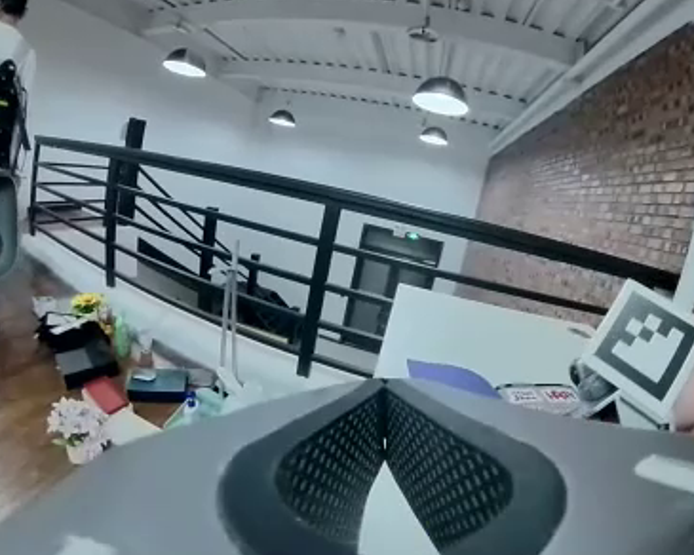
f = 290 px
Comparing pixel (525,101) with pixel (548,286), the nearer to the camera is pixel (548,286).
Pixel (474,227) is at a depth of 1.00 m.
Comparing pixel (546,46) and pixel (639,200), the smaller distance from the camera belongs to pixel (639,200).
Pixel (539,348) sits 0.51 m from the camera.
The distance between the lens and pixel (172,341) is 1.48 m.
